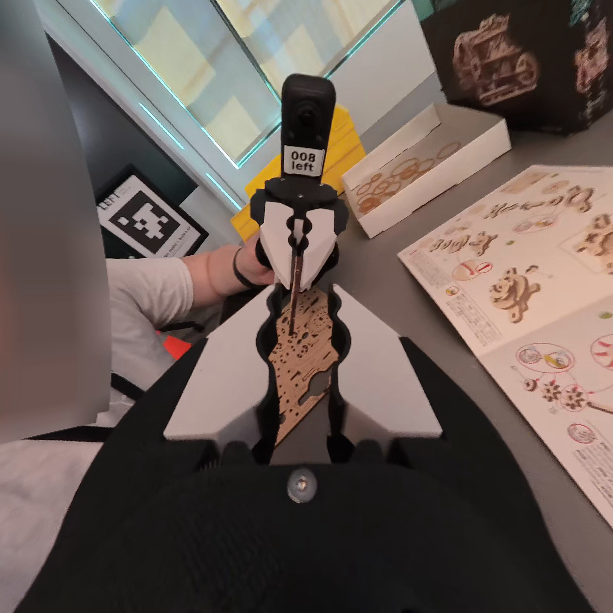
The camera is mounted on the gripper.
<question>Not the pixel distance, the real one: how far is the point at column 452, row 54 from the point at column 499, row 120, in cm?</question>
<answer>10.7 centimeters</answer>
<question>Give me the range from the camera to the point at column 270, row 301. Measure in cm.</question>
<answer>11.6 centimeters</answer>
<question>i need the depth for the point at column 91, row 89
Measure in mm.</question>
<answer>1077 millimeters</answer>
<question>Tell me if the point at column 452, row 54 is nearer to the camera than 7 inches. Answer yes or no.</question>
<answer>no</answer>
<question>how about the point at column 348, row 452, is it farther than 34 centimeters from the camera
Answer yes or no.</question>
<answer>no</answer>
